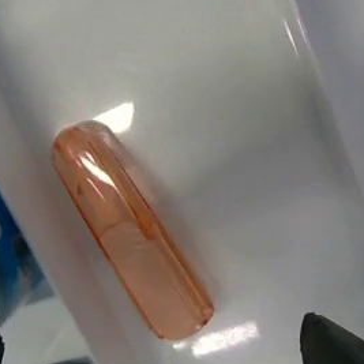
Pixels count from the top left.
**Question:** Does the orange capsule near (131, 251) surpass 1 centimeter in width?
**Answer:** Yes

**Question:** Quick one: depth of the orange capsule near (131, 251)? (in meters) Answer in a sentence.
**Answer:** The orange capsule near (131, 251) lies at roughly 0.193 meters from the camera.

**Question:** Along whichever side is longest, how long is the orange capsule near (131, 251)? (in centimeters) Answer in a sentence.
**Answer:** Measured along its longest side, the orange capsule near (131, 251) is about 8.8 centimeters.

